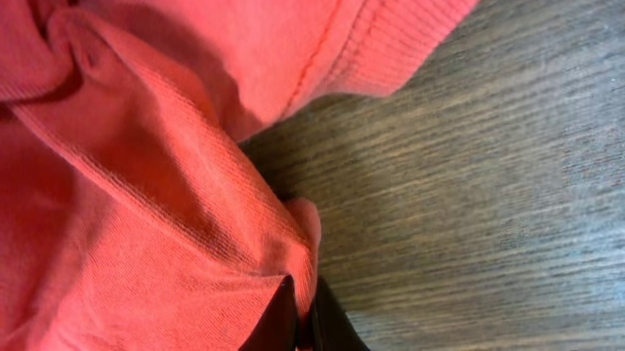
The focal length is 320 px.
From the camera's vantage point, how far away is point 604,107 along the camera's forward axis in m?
0.07

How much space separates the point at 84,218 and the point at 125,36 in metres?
0.06

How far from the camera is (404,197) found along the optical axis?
88mm

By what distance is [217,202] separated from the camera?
9.3 centimetres

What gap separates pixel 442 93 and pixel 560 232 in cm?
4.7

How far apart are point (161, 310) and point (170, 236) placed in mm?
32

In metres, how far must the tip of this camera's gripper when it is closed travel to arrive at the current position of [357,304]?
0.02

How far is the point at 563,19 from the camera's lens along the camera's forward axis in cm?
7.3

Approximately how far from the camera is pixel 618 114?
0.07 metres

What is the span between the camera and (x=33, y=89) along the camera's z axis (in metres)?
0.10

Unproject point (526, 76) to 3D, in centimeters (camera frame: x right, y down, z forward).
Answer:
(5.3, -2.4, 7.7)

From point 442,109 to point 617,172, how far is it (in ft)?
0.14

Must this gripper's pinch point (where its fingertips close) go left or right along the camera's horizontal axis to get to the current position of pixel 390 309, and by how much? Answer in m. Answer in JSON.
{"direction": "right", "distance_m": 0.024}

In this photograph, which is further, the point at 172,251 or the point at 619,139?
the point at 172,251

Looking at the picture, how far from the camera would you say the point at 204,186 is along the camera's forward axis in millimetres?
93

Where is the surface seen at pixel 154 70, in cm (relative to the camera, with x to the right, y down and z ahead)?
(-4.2, -2.8, 8.5)

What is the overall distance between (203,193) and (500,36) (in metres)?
0.09

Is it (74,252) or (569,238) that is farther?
(74,252)

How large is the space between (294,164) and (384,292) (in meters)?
0.05

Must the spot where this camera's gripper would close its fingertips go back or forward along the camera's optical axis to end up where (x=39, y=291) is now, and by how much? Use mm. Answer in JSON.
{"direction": "forward", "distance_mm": 24}

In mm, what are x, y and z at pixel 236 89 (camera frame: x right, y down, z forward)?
(-21, -24, 90)

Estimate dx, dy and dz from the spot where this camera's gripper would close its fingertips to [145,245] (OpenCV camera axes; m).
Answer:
(-0.054, -0.012, 0.009)

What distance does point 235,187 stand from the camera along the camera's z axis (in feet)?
0.28

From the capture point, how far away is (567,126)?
7.7 cm
